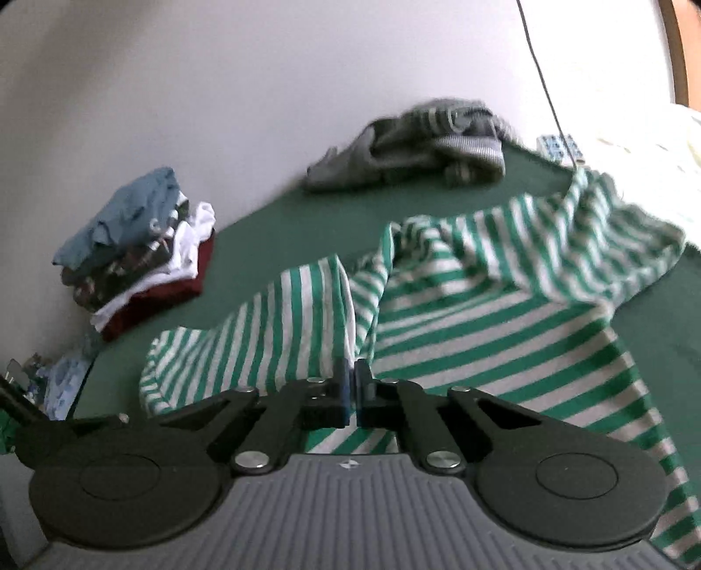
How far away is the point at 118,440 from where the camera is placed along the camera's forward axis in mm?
51

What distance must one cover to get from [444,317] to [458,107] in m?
0.360

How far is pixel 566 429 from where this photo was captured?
0.197 feet

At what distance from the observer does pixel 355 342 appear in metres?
0.229

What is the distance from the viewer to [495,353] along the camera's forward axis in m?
0.192

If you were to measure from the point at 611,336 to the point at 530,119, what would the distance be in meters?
0.655

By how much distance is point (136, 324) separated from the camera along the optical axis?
0.474m

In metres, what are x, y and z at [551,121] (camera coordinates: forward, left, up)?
(0.600, -0.475, 0.396)

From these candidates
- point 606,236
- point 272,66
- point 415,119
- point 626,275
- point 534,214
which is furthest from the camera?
point 272,66

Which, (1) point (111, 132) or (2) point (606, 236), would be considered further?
(1) point (111, 132)

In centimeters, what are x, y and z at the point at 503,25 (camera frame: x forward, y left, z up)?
(46.1, -31.6, 54.8)

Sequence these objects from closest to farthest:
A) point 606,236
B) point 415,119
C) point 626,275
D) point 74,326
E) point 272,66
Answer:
point 626,275, point 606,236, point 415,119, point 272,66, point 74,326

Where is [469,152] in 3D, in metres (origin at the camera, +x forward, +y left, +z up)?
(0.364, -0.145, 0.167)

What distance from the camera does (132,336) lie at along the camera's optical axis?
45.1 cm

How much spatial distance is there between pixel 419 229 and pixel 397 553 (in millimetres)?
273

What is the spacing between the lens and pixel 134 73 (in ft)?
1.342

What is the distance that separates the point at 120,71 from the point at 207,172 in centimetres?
29.7

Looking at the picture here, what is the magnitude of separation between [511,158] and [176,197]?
0.527 meters

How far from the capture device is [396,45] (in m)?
0.483

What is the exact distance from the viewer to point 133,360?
39.7 cm

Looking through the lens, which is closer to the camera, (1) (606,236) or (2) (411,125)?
(1) (606,236)

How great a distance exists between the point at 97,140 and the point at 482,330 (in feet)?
2.399
